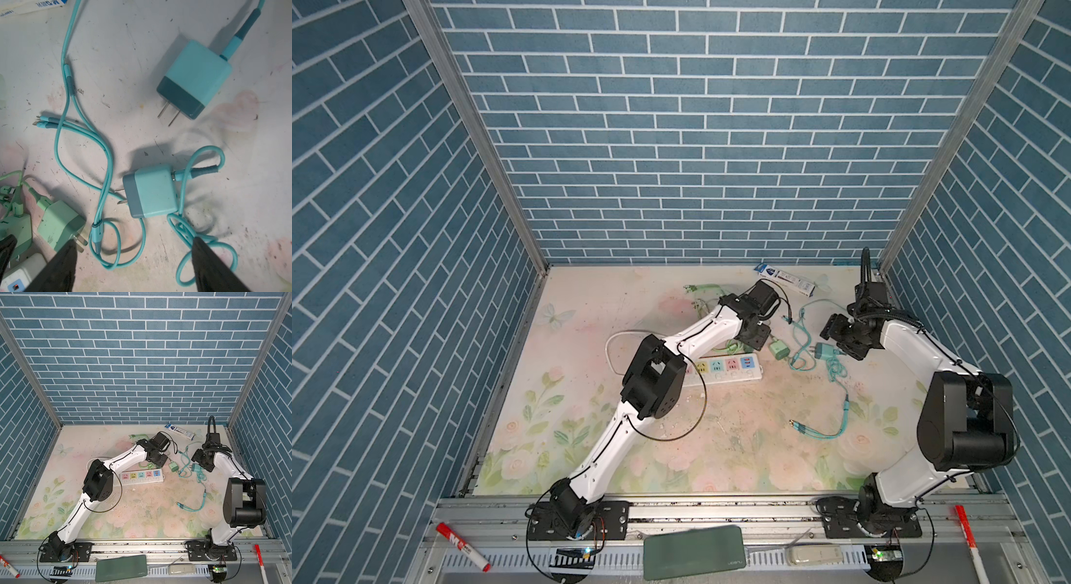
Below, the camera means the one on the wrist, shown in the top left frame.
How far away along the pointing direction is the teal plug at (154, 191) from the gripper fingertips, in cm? 5.6 cm
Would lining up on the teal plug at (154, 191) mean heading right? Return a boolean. True
